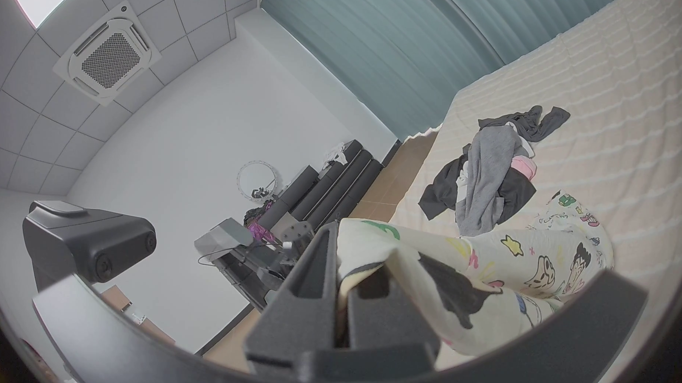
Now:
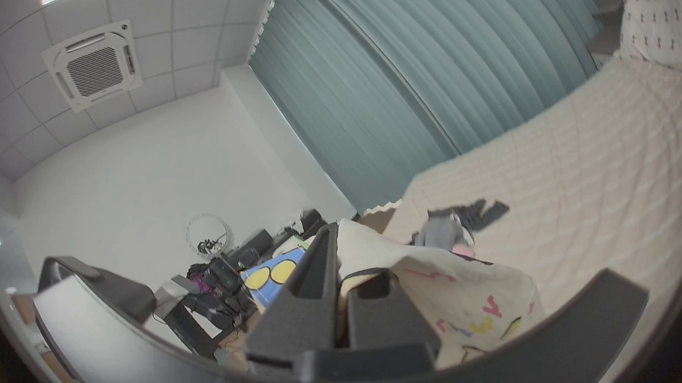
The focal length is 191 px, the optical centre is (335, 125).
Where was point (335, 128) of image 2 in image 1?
[364, 52]
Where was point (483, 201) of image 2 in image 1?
[539, 108]
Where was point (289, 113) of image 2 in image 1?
[314, 47]
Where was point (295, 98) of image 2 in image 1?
[316, 29]
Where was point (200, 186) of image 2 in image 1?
[241, 136]
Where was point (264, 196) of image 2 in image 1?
[303, 134]
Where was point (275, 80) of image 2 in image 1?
[293, 15]
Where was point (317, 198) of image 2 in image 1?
[357, 129]
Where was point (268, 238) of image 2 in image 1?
[313, 173]
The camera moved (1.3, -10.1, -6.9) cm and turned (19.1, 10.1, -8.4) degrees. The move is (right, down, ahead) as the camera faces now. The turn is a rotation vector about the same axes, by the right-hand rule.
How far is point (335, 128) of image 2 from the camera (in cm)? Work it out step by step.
In image 1: (364, 52)
Lens distortion: small
With the camera's turn undone = (364, 52) rotated by (-19.1, -10.1, 8.4) degrees = (334, 122)
Disparity in y = 122 - 128 = -6 px, too small to triangulate
Estimated depth ≈ 220.2 cm
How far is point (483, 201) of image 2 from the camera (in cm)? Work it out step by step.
In image 1: (539, 108)
Lens distortion: too large to triangulate
Estimated depth ≈ 65.1 cm
